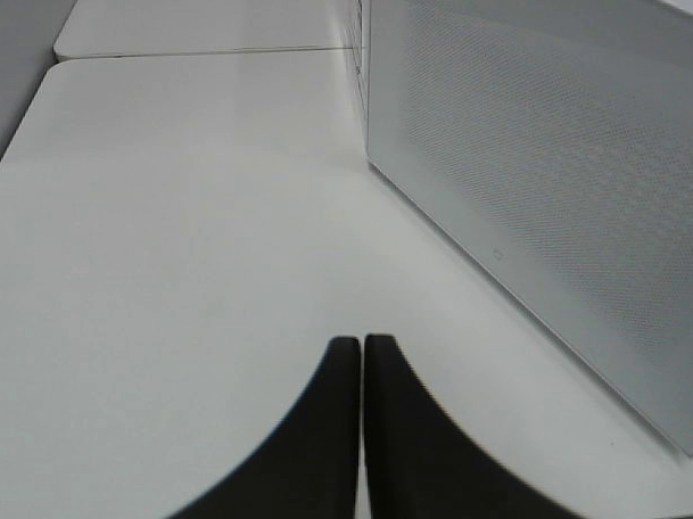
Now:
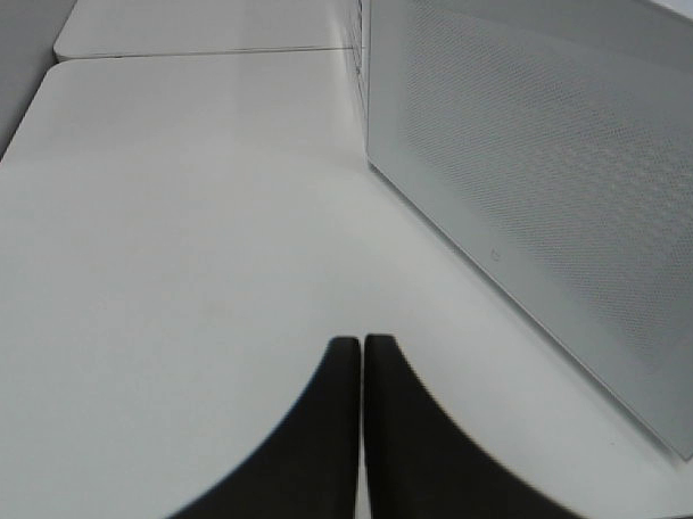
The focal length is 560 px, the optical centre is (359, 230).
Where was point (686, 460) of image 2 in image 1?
[690, 456]
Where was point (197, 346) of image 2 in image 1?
[200, 347]
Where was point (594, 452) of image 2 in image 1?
[598, 451]
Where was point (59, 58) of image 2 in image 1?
[59, 58]
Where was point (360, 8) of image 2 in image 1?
[361, 8]
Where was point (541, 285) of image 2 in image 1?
[544, 284]
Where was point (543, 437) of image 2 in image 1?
[547, 436]
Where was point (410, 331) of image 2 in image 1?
[410, 331]
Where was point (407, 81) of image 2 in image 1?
[410, 81]
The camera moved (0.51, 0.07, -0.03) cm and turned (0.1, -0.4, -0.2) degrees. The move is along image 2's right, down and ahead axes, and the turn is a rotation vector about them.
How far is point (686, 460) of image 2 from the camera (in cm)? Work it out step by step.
In image 1: (690, 456)
Lens distortion: small
With the camera's turn undone = (690, 456) rotated by (-0.1, 0.4, 0.2) degrees = (695, 459)
Parallax in x = 695 - 686 = 9 px, too small to triangulate
Depth ≈ 34.8 cm
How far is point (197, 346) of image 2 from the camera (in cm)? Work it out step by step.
In image 1: (200, 347)
Lens distortion: small
With the camera's turn undone = (200, 347) rotated by (-0.1, 0.4, 0.2) degrees = (204, 347)
Parallax in x = 204 - 197 = 7 px, too small to triangulate
Depth ≈ 41.3 cm
